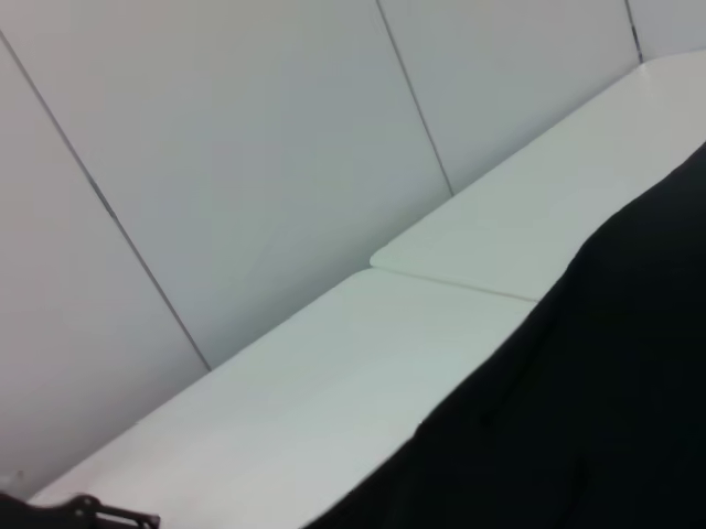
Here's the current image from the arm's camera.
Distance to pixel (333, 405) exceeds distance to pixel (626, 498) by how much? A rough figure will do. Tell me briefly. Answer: 210 mm.
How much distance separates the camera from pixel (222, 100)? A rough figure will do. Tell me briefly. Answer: It's about 753 mm away.
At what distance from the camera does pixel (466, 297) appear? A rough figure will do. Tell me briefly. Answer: 632 mm.
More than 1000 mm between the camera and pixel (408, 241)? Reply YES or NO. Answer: NO
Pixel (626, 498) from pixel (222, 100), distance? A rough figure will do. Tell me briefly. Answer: approx 583 mm
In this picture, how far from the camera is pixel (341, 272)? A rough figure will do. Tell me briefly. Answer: Maybe 869 mm.
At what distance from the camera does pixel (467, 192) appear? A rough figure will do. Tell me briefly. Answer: About 884 mm.
